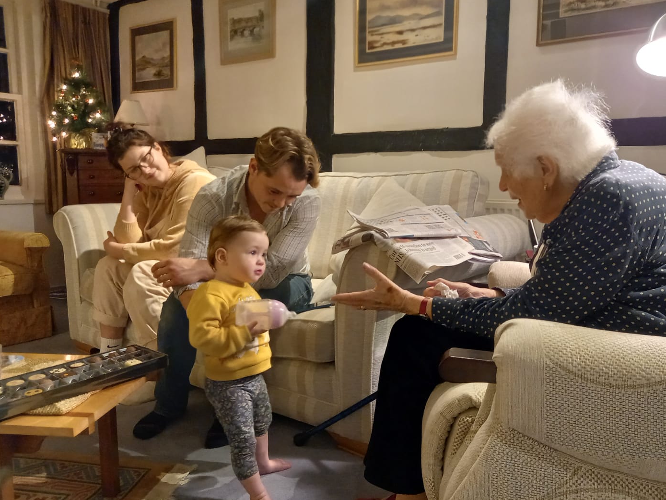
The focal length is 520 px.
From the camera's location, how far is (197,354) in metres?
2.07

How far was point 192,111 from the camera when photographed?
391 cm

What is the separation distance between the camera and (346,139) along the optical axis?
3038 mm

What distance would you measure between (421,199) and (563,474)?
5.08ft

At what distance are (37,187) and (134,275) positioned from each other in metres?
2.55

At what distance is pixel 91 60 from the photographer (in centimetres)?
423

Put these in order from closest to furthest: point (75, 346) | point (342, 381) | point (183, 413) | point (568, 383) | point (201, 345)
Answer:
point (568, 383), point (201, 345), point (342, 381), point (183, 413), point (75, 346)

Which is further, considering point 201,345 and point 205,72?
point 205,72

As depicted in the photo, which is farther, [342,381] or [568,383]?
[342,381]

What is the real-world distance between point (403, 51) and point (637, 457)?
95.8 inches

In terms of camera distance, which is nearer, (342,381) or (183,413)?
(342,381)

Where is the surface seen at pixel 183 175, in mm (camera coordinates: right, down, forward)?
(-634, -316, 2224)

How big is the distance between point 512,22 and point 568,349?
82.8 inches

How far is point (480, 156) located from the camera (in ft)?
8.46

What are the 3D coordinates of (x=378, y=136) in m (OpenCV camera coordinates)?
(0.26, -0.64, 2.90)

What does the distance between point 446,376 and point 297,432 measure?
1071 millimetres

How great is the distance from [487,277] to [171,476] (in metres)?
1.16

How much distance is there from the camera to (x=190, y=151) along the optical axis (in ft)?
12.9

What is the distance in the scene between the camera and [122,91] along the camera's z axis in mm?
4353

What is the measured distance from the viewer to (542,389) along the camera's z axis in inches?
30.4

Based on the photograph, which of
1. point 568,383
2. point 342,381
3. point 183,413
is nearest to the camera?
point 568,383

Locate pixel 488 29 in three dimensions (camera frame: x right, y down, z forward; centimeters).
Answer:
(76, -107, 248)

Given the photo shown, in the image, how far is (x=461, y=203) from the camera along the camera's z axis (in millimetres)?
2166
